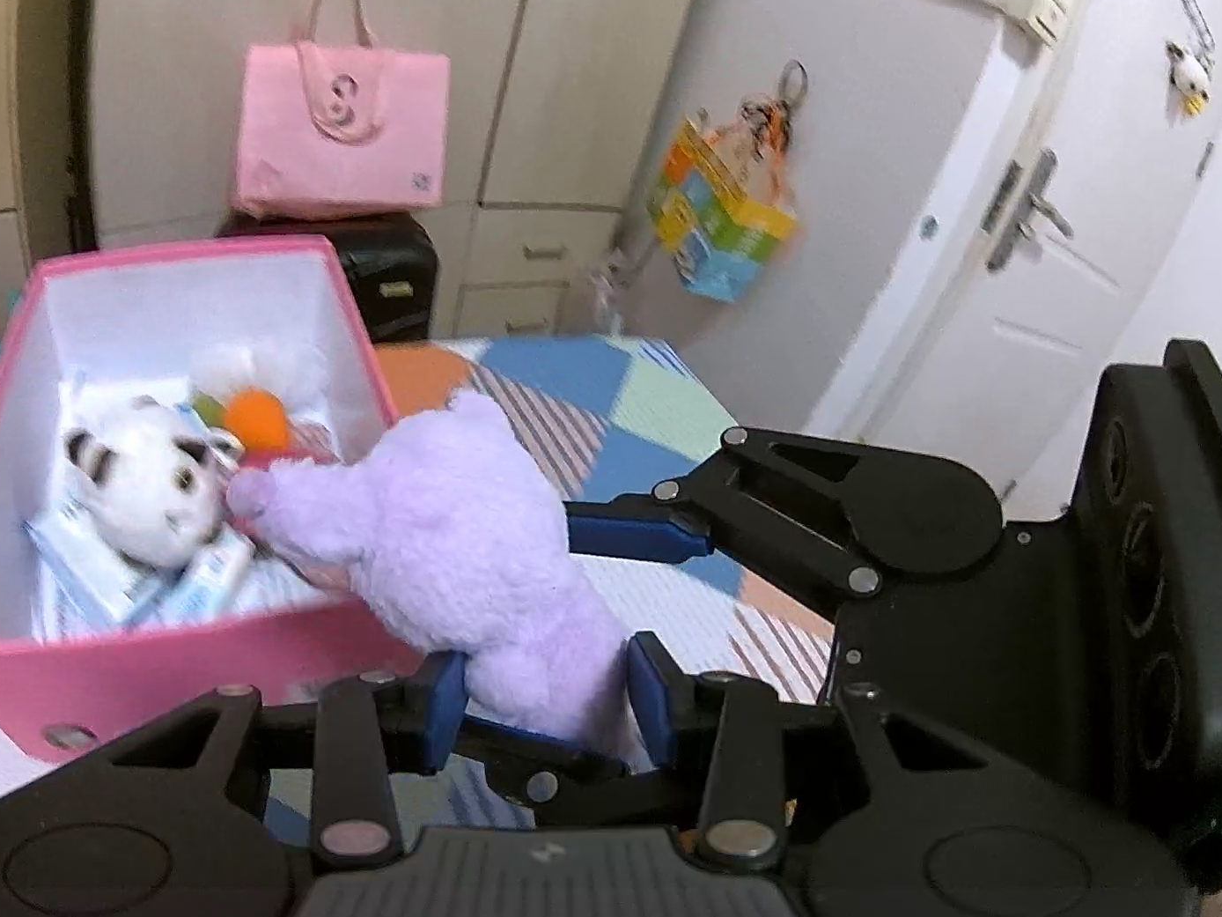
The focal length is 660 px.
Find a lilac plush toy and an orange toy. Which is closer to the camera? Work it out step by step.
Lilac plush toy: at (445, 525), depth ≈ 14.0 cm
Orange toy: at (254, 413), depth ≈ 35.1 cm
Comparison: 14.0 < 35.1
Answer: lilac plush toy
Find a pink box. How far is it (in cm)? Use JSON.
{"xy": [113, 318], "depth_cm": 36.3}
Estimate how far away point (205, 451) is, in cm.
27.9
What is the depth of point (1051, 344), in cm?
101.2
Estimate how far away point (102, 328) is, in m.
0.363
